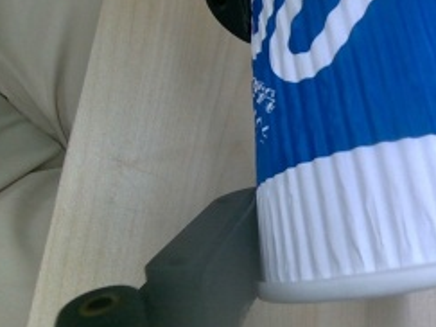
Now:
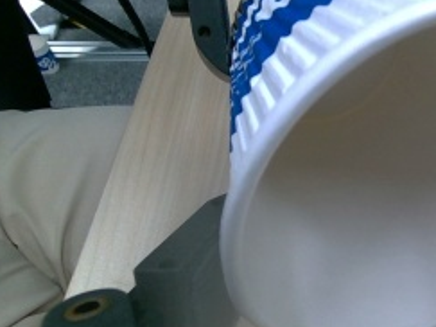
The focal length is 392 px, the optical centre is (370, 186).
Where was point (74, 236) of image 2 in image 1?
[67, 92]
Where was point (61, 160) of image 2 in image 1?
[39, 0]
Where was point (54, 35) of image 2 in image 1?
out of view
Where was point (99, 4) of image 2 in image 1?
out of view
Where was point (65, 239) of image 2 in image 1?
[58, 95]
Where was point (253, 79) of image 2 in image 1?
moved
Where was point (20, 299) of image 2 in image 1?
[21, 154]
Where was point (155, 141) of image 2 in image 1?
out of view
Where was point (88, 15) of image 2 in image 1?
out of view
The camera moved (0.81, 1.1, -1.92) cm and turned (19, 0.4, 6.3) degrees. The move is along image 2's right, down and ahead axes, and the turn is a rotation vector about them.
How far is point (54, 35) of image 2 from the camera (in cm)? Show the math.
Match in image 1: out of view, so can't triangulate
Estimated depth ≈ 129.3 cm
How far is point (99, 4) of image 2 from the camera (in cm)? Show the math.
Match in image 1: out of view, so can't triangulate
Estimated depth ≈ 142.9 cm
